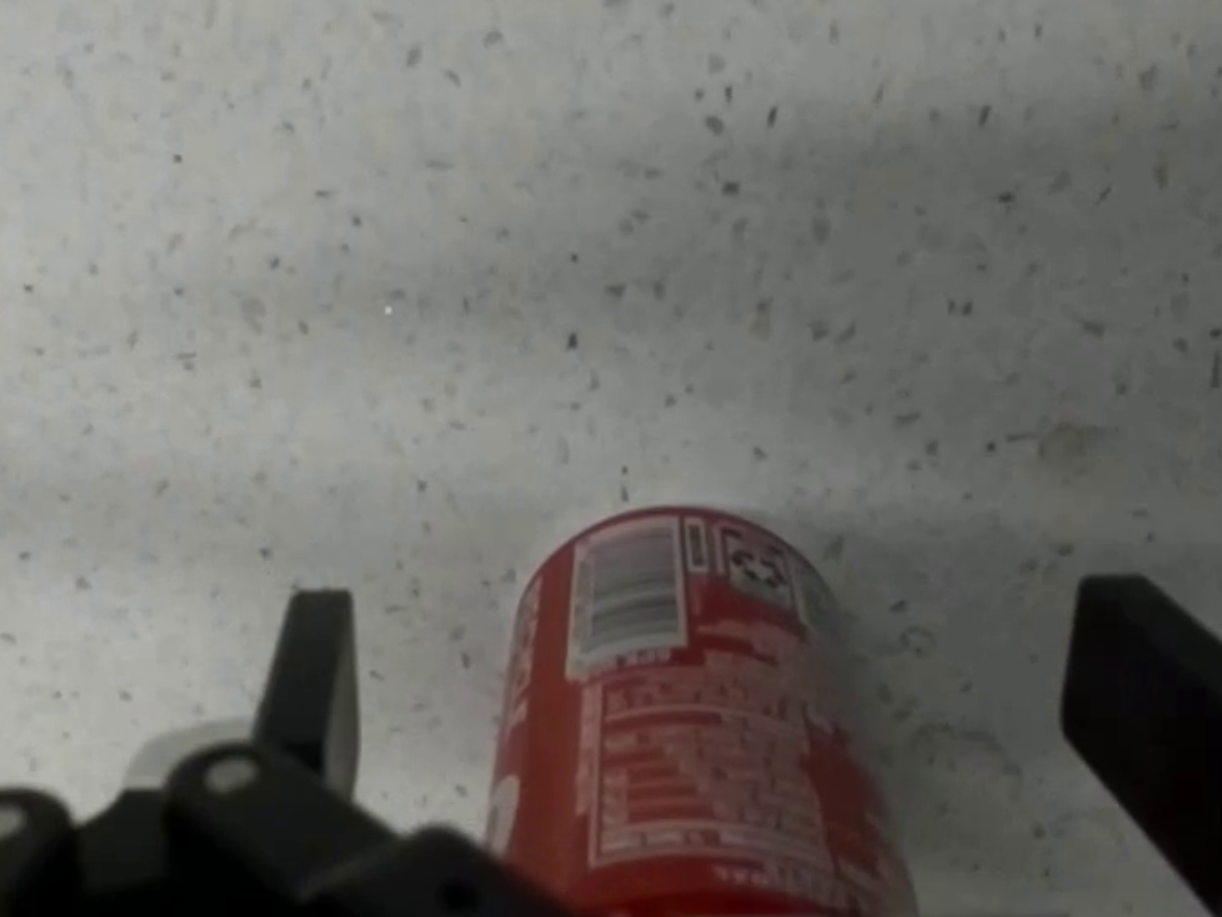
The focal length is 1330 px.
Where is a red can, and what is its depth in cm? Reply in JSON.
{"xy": [688, 810], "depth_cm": 15.5}
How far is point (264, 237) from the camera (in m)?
0.214
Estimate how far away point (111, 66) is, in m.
0.204
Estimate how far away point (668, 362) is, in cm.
21.6
